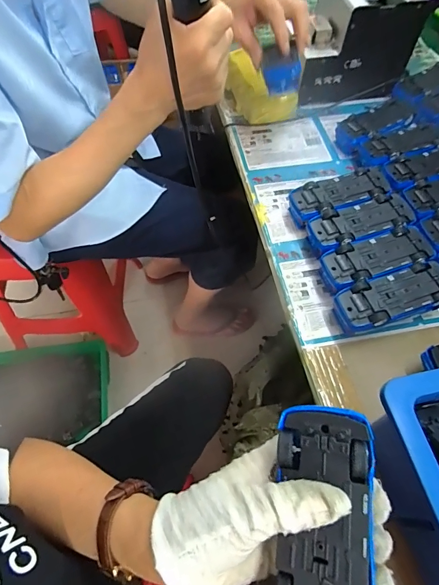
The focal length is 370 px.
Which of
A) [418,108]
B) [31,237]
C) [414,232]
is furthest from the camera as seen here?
[418,108]

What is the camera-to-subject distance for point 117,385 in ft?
3.64

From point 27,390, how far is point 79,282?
35.2 cm

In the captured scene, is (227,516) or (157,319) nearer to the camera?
(227,516)

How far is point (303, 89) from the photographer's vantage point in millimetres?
621

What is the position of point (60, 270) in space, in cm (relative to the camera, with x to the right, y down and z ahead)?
(-32.4, -4.5, 75.0)

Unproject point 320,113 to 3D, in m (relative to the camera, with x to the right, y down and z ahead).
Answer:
(0.172, -0.307, 0.627)

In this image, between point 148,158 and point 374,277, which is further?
point 148,158

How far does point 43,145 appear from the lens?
529 mm

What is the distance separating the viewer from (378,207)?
466 millimetres

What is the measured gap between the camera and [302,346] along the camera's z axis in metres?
0.42

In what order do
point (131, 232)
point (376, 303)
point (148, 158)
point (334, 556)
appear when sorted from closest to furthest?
1. point (334, 556)
2. point (376, 303)
3. point (131, 232)
4. point (148, 158)

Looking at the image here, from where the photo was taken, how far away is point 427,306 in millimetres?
402

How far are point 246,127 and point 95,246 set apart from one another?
0.35 metres

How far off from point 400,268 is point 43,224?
1.481ft

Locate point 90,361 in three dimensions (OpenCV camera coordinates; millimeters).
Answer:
(-389, 209, 1111)

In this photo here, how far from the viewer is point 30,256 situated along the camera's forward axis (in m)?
0.68

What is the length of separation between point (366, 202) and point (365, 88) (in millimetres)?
274

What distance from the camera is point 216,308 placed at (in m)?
1.19

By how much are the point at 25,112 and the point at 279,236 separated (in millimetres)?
367

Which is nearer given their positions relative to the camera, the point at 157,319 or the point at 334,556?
the point at 334,556

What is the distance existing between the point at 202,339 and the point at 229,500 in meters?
0.98

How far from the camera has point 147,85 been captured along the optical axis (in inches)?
15.65
